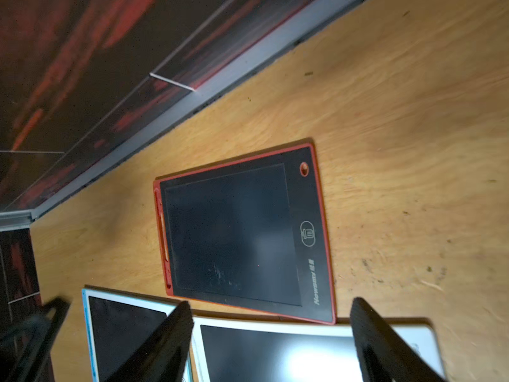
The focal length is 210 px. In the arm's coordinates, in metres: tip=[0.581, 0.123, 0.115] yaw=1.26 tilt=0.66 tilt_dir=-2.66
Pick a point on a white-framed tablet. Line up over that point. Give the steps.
White-framed tablet: at (123, 319)
Where the gripper would land: (320, 252)
Offset right in the picture: about -0.313 m
Offset up in the picture: about -0.151 m
Picture right, in the arm's axes = (cos(yaw), sin(yaw)) = (cos(1.26), sin(1.26)) = (0.306, 0.952)
Picture up, in the arm's axes = (-sin(yaw), cos(yaw)) = (-0.952, 0.306)
Move = offset right * picture right + offset up * picture up = -0.313 * (0.306, 0.952) + (-0.151) * (-0.952, 0.306) = (0.048, -0.344) m
Target = tip + move = (0.581, 0.123) + (0.048, -0.344) = (0.629, -0.221) m
Distance to move = sqrt(0.048^2 + (-0.344)^2) = 0.347 m
Lined up before the move (within 0.02 m)? 0.347 >= 0.02, so no
